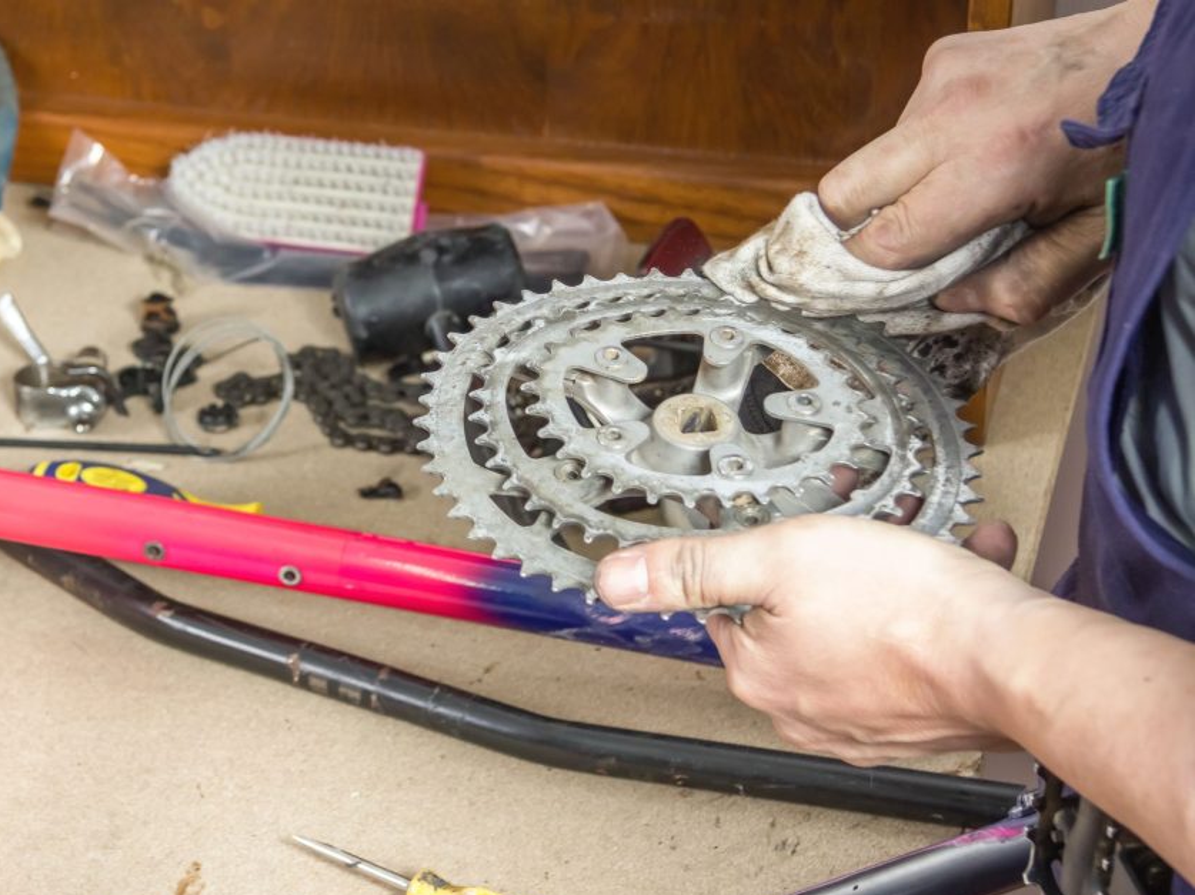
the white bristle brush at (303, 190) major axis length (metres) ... 0.14
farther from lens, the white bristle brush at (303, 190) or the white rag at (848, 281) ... white bristle brush
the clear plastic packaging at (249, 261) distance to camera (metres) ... 1.43
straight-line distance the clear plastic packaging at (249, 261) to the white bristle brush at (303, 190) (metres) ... 0.05
